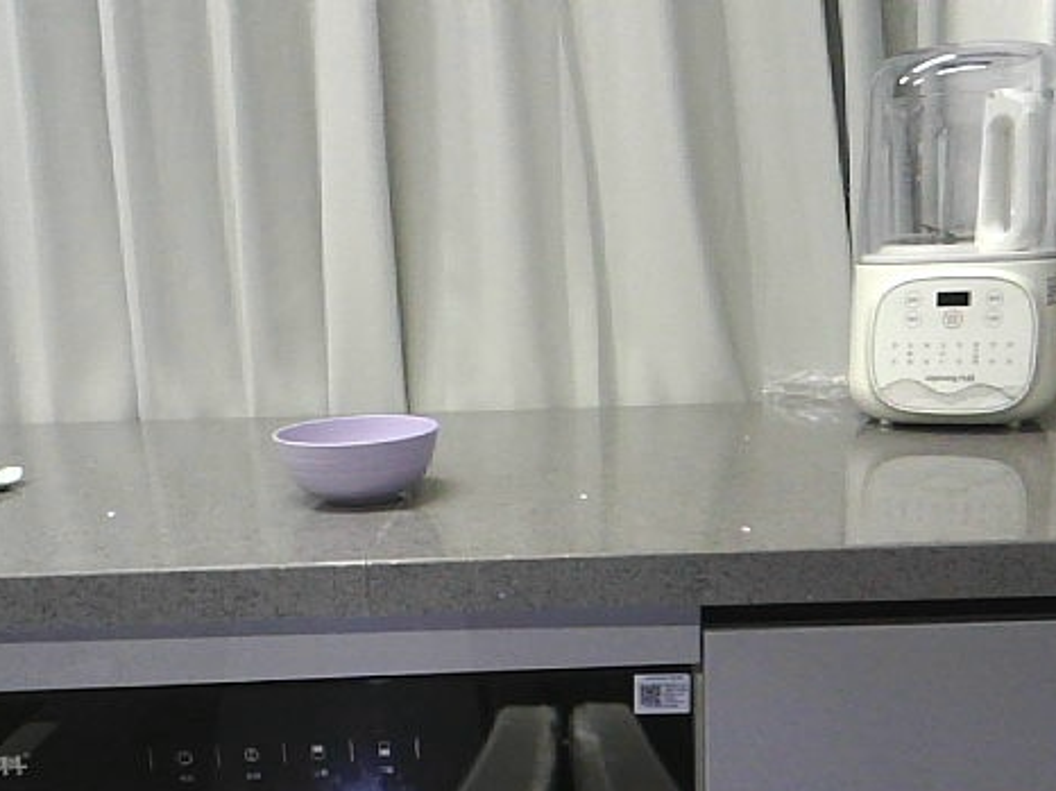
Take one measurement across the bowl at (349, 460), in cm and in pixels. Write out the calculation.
Actual size ≈ 11.2 cm
Edges: (284, 460), (429, 460)
Size in pixels = 429 - 284 = 145 px
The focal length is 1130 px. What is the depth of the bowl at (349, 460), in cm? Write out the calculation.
Depth = focal length × actual size / size in pixels = 1130 × 11.2 / 145 = 87.3 cm
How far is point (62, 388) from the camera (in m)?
1.376
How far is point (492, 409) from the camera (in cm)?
137.9
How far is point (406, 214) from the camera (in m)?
1.336
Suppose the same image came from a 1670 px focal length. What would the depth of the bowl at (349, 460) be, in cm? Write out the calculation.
Depth = focal length × actual size / size in pixels = 1670 × 11.2 / 145 = 129.0 cm
